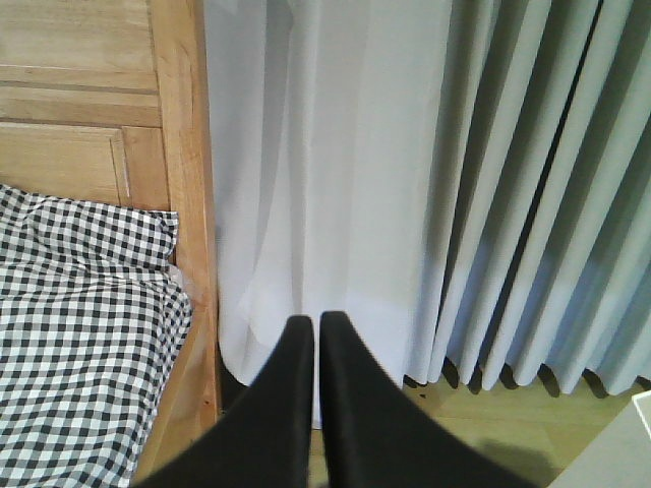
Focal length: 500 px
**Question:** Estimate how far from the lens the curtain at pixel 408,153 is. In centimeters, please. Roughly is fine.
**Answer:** 92 cm.

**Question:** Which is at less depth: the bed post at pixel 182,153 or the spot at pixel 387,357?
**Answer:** The bed post at pixel 182,153.

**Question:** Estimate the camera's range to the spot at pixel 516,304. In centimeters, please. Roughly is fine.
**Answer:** 118 cm.

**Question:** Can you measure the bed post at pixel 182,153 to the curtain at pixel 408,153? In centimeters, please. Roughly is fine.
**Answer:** 40 cm.

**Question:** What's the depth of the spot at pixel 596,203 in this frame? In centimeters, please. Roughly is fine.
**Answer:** 108 cm.

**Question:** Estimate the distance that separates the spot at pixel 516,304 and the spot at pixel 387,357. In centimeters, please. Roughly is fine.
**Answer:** 35 cm.

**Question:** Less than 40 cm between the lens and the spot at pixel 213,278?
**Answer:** No.

